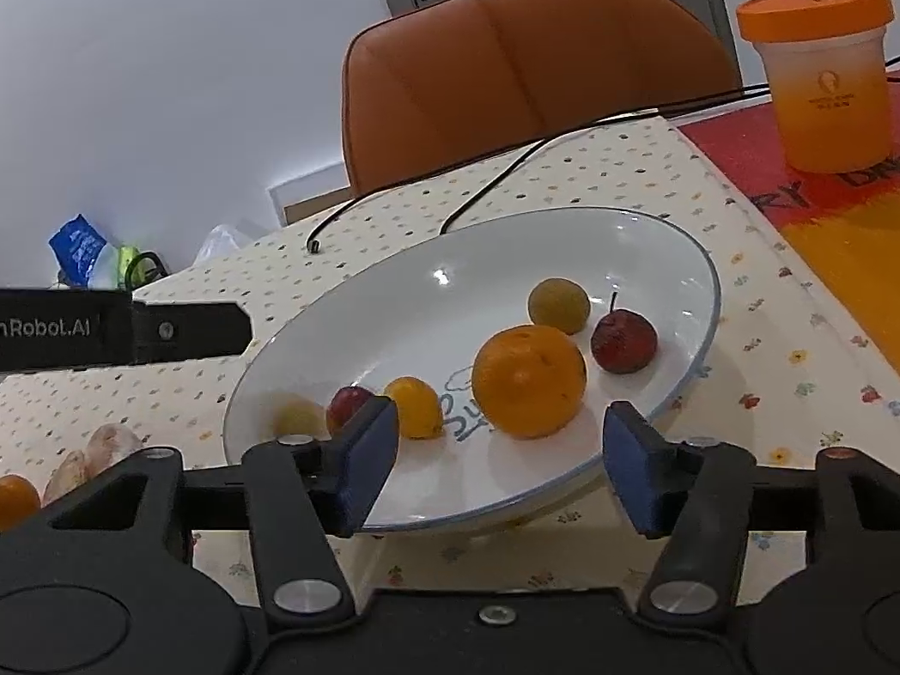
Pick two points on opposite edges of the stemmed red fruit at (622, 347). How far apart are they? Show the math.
Actual span ≈ 2.5 cm
Opposite edges: (614, 374), (635, 312)
Apparent span = sqrt((635 - 614)^2 + (374 - 312)^2) = 65 px
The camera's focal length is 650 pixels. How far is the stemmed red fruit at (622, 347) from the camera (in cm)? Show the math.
Depth = focal length * actual span / apparent span = 650 * 2.5 / 65 = 25.0 cm
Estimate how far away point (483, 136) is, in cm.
71.5
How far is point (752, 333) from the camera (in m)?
0.242
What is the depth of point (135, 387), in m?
0.398
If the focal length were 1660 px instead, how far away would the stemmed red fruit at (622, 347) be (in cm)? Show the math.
Depth = focal length * actual span / apparent span = 1660 * 2.5 / 65 = 63.8 cm
